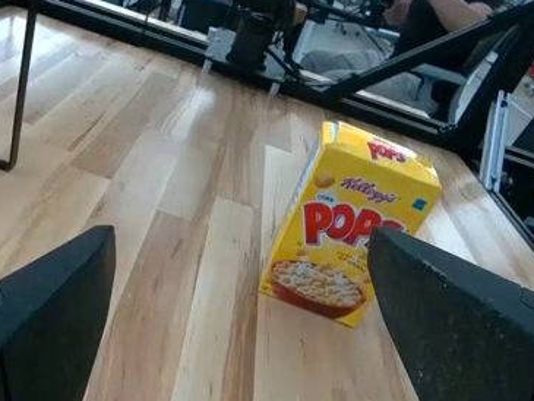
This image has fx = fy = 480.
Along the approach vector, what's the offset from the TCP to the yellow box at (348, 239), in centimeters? 17.3 centimeters
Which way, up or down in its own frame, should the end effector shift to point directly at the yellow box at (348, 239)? down
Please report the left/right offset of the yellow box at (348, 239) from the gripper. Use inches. 3.2 inches to the right
